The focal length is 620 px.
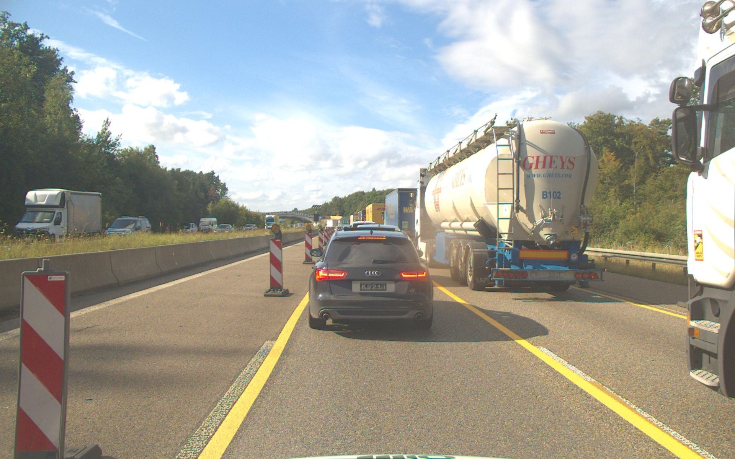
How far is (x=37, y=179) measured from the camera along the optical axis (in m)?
53.6

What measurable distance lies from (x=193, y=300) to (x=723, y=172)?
10.1 metres

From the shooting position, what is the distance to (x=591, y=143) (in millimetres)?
13257

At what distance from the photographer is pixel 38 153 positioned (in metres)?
53.7

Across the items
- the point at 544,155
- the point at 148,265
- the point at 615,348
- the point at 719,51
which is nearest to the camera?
the point at 719,51

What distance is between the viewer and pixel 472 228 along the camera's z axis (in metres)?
15.9

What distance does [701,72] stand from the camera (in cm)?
476

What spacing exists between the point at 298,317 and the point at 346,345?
8.35 ft

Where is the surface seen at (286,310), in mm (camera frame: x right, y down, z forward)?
(-1595, 1485, 11340)

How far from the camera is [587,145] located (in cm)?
1317

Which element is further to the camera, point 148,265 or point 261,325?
point 148,265

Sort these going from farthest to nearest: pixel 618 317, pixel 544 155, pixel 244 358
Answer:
pixel 544 155 > pixel 618 317 > pixel 244 358

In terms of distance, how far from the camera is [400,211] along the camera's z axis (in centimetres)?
4231

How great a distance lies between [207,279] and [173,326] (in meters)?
8.12

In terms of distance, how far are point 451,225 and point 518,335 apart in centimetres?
995

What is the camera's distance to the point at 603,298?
13.8m

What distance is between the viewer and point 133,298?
41.7ft

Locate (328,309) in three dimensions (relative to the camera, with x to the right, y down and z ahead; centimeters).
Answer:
(-61, 108, 838)

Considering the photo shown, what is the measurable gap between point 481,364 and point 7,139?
5103cm

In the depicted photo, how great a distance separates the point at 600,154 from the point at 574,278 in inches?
103

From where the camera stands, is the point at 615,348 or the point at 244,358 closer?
the point at 244,358

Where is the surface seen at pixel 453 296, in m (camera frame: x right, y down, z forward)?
(1.78, 1.50, 13.81)

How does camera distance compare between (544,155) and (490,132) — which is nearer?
(544,155)
